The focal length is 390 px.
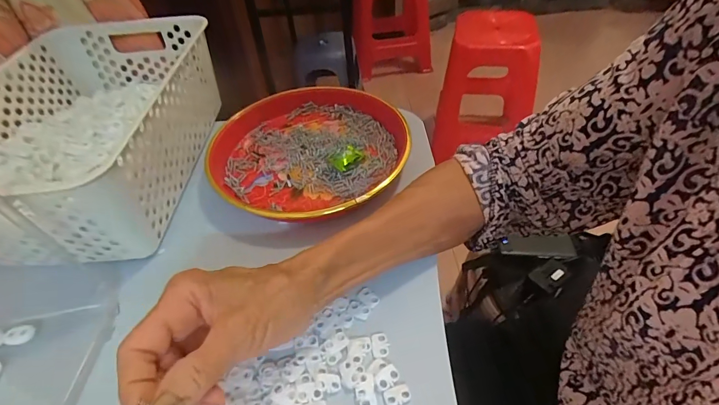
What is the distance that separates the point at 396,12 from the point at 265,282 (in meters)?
2.328

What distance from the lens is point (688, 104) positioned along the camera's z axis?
0.713 ft

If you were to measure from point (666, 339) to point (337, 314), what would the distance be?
21.8cm

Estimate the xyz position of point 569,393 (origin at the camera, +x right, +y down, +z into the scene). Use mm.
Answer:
(184, 167, 340)

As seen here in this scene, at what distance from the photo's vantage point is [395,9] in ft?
7.262

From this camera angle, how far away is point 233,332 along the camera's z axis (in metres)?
0.214

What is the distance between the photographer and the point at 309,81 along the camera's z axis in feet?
6.637

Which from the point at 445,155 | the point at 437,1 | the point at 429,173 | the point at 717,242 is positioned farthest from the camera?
the point at 437,1

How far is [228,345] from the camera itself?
21.1cm

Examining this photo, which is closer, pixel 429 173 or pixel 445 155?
pixel 429 173

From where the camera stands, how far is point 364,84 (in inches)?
93.87

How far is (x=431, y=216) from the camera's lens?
1.055 feet

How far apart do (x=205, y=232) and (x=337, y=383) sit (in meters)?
0.206

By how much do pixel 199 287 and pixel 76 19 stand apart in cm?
46.9

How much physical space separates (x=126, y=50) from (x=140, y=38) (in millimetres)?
34

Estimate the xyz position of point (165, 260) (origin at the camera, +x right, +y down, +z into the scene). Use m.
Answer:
(-0.184, 0.055, 0.368)

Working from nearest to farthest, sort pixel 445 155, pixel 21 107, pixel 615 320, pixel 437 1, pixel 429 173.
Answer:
1. pixel 615 320
2. pixel 429 173
3. pixel 21 107
4. pixel 445 155
5. pixel 437 1

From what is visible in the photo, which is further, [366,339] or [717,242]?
[366,339]

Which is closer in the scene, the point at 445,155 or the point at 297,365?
the point at 297,365

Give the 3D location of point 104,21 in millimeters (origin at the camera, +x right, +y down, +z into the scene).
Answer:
(-337, -239, 512)

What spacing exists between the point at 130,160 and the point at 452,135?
1.372 meters

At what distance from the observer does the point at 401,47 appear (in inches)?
90.34

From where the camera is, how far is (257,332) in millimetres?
220
